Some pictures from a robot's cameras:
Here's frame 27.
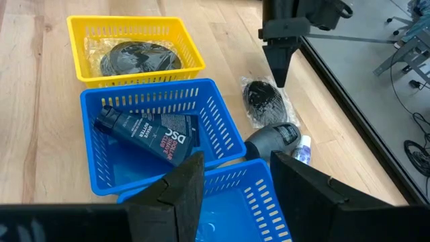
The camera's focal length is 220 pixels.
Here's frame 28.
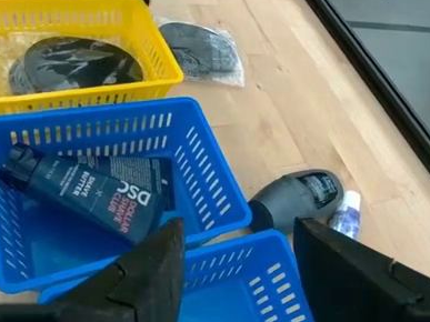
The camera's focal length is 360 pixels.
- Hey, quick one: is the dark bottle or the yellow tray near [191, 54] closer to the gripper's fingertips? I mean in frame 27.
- the dark bottle
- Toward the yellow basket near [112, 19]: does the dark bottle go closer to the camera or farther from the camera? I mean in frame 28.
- farther
